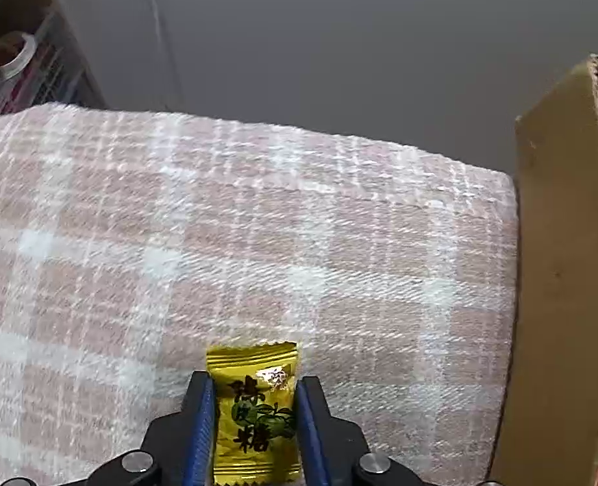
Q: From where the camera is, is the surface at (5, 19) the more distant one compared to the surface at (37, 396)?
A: Yes.
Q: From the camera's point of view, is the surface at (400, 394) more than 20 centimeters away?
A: No.
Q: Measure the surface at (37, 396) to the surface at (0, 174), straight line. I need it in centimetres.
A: Roughly 8.5 centimeters.
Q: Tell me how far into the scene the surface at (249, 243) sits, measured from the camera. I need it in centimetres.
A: Roughly 13.0 centimeters.
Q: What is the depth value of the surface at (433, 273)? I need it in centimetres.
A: Roughly 13.7 centimeters.
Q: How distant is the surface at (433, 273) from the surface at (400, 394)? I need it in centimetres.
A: Roughly 4.4 centimeters.
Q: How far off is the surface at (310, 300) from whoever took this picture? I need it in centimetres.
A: Roughly 12.8 centimeters.
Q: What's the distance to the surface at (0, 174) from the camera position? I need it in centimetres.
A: Roughly 12.1 centimeters.
